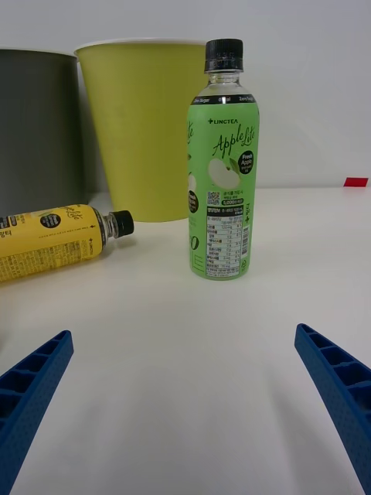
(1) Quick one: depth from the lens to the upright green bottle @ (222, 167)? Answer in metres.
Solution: About 0.253 m.
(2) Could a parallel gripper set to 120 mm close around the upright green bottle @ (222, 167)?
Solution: Yes.
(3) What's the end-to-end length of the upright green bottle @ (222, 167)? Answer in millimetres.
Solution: About 203 mm.
